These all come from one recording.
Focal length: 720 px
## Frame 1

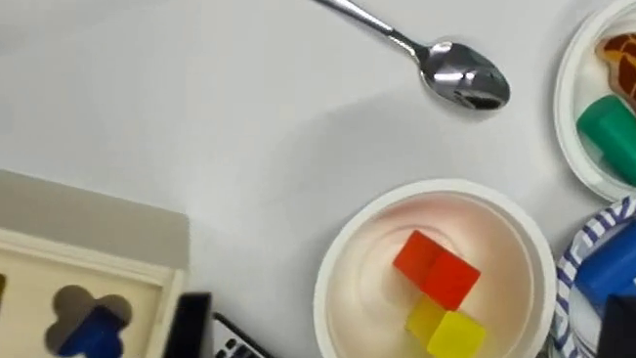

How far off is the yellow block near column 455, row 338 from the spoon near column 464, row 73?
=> Roughly 16.7 centimeters
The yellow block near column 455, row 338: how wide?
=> Roughly 2.9 centimeters
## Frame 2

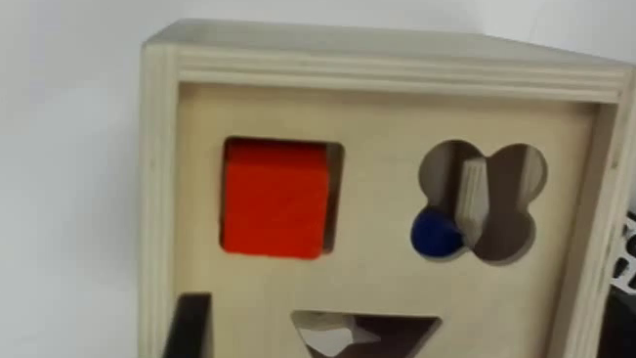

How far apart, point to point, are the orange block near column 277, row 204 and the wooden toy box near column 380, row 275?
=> Roughly 4.3 centimeters
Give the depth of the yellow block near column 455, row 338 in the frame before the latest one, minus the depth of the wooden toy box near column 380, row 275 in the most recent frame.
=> 21.5 centimeters
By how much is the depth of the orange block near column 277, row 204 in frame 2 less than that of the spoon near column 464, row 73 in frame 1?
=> 25.1 centimeters
